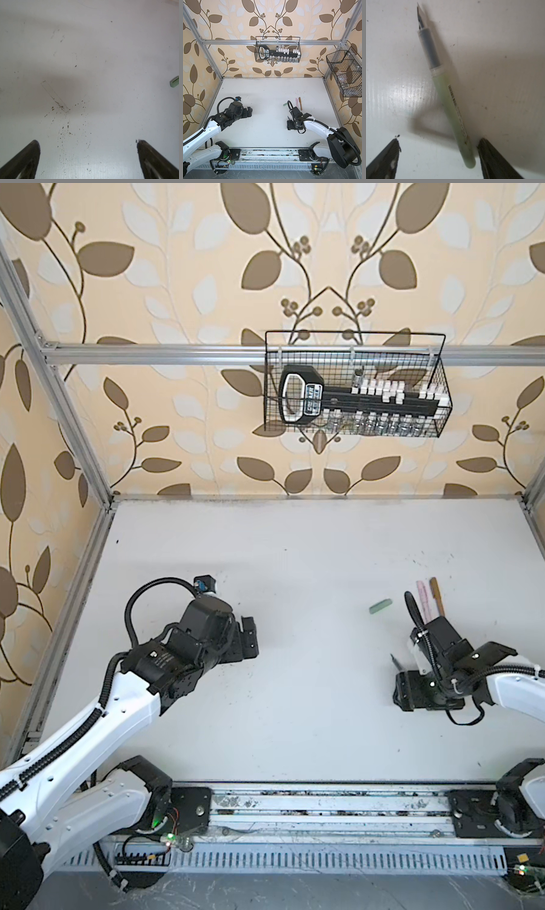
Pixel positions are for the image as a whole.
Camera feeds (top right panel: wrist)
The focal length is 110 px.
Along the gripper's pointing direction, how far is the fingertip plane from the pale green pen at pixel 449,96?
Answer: Around 0.4 inches
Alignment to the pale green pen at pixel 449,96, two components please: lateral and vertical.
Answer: Right: 0.4 inches, then up: 1.5 inches
